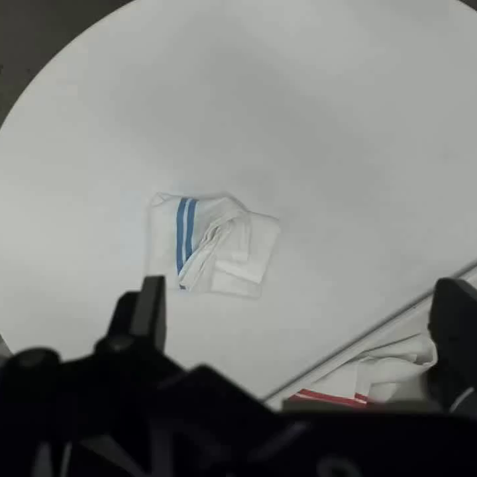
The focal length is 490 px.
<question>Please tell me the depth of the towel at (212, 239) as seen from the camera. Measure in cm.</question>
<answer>Roughly 69.2cm from the viewpoint.</answer>
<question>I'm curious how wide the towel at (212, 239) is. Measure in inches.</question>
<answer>Best guess: 7.1in.</answer>
